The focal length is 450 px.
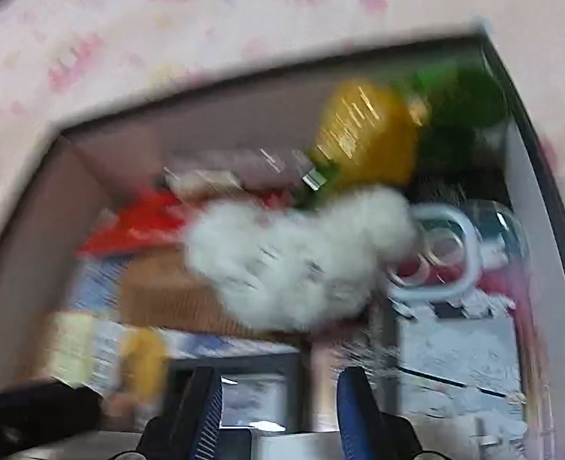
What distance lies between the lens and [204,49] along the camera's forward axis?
452 mm

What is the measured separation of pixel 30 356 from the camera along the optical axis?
0.250 m

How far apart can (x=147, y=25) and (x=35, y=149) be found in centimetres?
20.7

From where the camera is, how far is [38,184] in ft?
0.905

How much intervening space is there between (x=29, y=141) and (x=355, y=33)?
0.401 metres

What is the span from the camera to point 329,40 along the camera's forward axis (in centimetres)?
36.4

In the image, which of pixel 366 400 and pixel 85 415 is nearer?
pixel 366 400

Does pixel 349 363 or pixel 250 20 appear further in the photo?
pixel 250 20

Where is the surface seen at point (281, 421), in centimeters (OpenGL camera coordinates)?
(0.0, -8.4, -18.5)

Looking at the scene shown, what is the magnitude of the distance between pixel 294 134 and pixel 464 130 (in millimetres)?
107

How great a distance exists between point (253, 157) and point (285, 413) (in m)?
0.162

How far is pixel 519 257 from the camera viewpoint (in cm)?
18.4

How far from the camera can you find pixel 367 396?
0.103 m

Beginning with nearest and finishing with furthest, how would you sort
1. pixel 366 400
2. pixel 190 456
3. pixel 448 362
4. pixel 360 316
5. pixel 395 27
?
pixel 190 456
pixel 366 400
pixel 448 362
pixel 360 316
pixel 395 27

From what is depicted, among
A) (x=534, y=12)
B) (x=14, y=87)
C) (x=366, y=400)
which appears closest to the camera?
(x=366, y=400)

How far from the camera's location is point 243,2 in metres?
0.480

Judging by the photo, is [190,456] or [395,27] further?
[395,27]

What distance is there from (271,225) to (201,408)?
0.109 meters

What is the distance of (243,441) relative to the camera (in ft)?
0.536

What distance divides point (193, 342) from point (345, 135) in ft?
0.425

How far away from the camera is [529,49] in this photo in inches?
10.52

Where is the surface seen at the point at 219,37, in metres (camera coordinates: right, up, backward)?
(-0.068, 0.211, -0.455)

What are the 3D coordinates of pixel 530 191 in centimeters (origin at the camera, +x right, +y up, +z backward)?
(10.6, 1.8, -17.0)
